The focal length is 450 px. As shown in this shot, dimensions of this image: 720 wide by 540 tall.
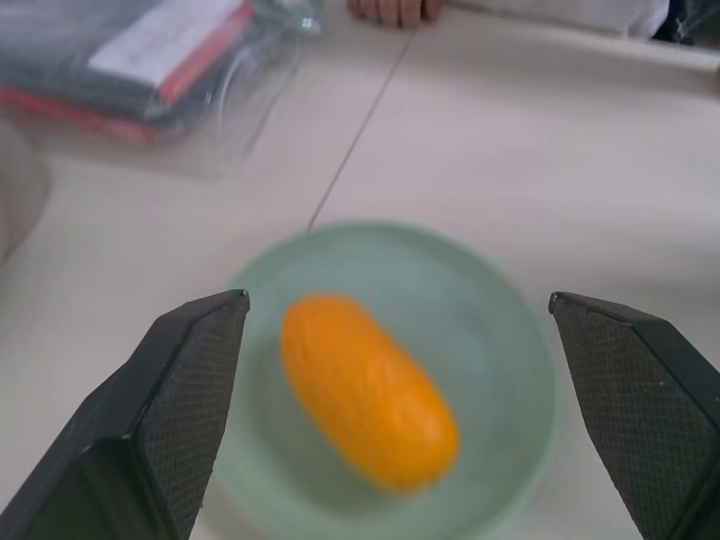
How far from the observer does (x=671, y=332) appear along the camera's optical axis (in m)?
0.07

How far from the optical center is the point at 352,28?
520 millimetres

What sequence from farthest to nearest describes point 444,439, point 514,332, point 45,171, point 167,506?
point 45,171 > point 514,332 > point 444,439 > point 167,506

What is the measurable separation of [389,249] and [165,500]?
0.24 metres

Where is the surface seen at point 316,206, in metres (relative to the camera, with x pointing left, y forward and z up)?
(0.033, 0.334, 0.048)

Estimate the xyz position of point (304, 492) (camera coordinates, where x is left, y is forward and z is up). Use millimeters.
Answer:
(26, 202, -102)

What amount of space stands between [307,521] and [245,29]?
41.7 centimetres

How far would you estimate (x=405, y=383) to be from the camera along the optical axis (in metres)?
0.18

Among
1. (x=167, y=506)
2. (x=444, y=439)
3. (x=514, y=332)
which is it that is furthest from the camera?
(x=514, y=332)

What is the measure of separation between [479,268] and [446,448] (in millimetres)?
129

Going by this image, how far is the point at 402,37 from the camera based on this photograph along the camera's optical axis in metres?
0.51

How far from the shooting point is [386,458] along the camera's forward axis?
0.571 feet

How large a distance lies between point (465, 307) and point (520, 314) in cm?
3.2

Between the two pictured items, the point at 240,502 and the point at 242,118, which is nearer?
the point at 240,502

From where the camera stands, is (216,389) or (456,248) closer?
(216,389)

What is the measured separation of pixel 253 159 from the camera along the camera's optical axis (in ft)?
1.20

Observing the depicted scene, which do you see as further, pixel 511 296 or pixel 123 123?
pixel 123 123

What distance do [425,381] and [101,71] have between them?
347 millimetres

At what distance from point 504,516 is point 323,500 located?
0.265 feet

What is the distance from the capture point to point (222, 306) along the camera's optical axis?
8.8 centimetres

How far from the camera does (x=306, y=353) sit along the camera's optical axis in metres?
0.20

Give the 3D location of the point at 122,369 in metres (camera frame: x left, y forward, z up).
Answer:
(0.036, 0.066, -0.015)

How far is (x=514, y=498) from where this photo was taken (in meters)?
0.20
